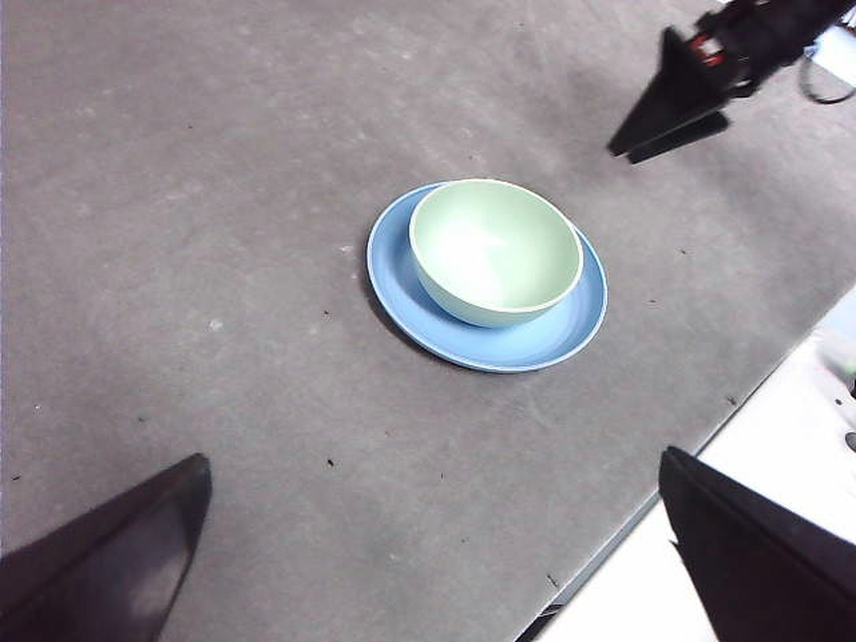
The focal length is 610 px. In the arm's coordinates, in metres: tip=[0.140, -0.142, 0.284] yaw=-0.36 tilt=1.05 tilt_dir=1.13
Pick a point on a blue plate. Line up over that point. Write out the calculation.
Blue plate: pixel (537, 344)
Where the gripper would land: below the image
Offset right in the image ≈ 0.115 m
Offset up in the image ≈ 0.234 m
Image right, in the arm's axes = (cos(yaw), sin(yaw)) = (cos(-0.36), sin(-0.36)) = (0.936, -0.352)
Image up, in the arm's axes = (-sin(yaw), cos(yaw)) = (0.352, 0.936)
Move = offset right * image right + offset up * image up = 0.115 * (0.936, -0.352) + 0.234 * (0.352, 0.936) = (0.190, 0.179) m
Target = tip + move = (0.140, -0.142) + (0.190, 0.179) = (0.330, 0.037) m
Distance to move = sqrt(0.190^2 + 0.179^2) = 0.261 m
Lined up before moving (within 0.02 m)? 0.261 >= 0.02, so no
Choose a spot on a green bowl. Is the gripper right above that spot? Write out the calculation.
Green bowl: pixel (498, 254)
Where the gripper would land: below the image
Offset right in the image ≈ 0.087 m
Offset up in the image ≈ 0.322 m
Image right, in the arm's axes = (cos(yaw), sin(yaw)) = (cos(-0.36), sin(-0.36)) = (0.936, -0.352)
Image up, in the arm's axes = (-sin(yaw), cos(yaw)) = (0.352, 0.936)
Move = offset right * image right + offset up * image up = 0.087 * (0.936, -0.352) + 0.322 * (0.352, 0.936) = (0.195, 0.271) m
Target = tip + move = (0.140, -0.142) + (0.195, 0.271) = (0.335, 0.129) m
Distance to move = sqrt(0.195^2 + 0.271^2) = 0.334 m
Lined up (within 0.02 m)? 0.334 >= 0.02, so no
